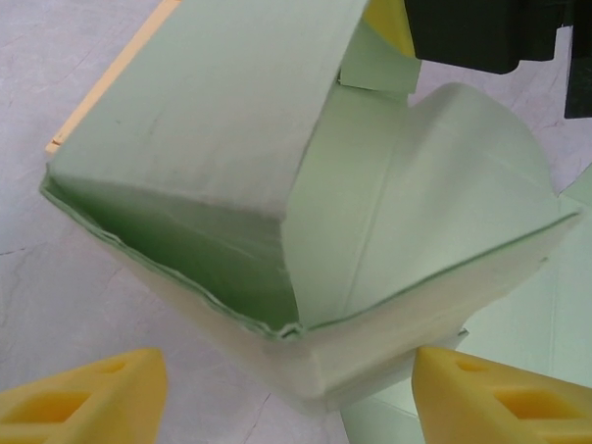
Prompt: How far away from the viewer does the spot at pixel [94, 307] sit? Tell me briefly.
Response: From where the picture was taken, the spot at pixel [94, 307] is about 23.0 centimeters away.

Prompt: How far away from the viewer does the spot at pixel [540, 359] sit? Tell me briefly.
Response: From where the picture was taken, the spot at pixel [540, 359] is about 21.3 centimeters away.

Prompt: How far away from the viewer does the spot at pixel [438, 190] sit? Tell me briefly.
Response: From where the picture was taken, the spot at pixel [438, 190] is about 19.8 centimeters away.

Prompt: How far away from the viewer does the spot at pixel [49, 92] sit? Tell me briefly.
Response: From where the picture was taken, the spot at pixel [49, 92] is about 29.7 centimeters away.

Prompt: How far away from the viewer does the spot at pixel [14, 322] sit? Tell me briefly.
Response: From where the picture was taken, the spot at pixel [14, 322] is about 22.6 centimeters away.

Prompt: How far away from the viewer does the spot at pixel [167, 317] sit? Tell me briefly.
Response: From where the picture was taken, the spot at pixel [167, 317] is about 22.9 centimeters away.

